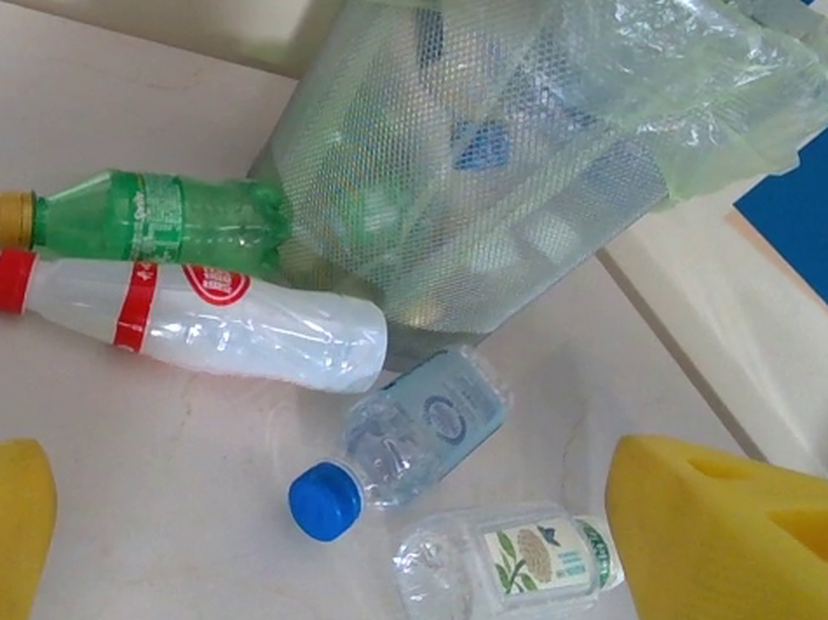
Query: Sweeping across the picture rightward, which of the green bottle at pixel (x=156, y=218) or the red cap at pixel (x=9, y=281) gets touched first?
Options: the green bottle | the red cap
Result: the red cap
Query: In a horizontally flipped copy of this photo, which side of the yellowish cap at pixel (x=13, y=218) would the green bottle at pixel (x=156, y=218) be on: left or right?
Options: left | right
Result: left
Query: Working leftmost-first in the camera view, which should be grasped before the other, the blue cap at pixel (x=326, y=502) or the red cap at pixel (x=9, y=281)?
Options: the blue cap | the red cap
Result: the red cap
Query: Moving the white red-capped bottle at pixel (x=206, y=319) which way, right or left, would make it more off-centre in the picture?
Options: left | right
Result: left
